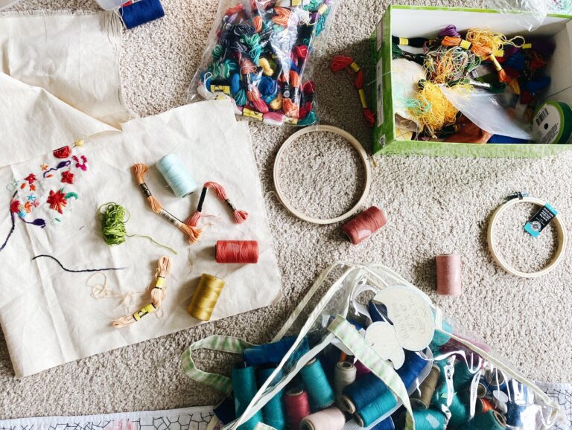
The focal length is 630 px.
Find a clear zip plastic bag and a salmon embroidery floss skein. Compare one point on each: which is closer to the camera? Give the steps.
Clear zip plastic bag: pixel (370, 367), depth ≈ 84.8 cm
Salmon embroidery floss skein: pixel (159, 209), depth ≈ 97.0 cm
Depths: 84.8 < 97.0
Closer: clear zip plastic bag
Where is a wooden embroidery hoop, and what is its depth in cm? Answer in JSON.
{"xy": [363, 160], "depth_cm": 102.2}
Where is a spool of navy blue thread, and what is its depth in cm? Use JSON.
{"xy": [272, 352], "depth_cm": 94.6}
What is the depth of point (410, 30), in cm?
101.1
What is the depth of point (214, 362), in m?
0.982
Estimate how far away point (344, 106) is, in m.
1.038
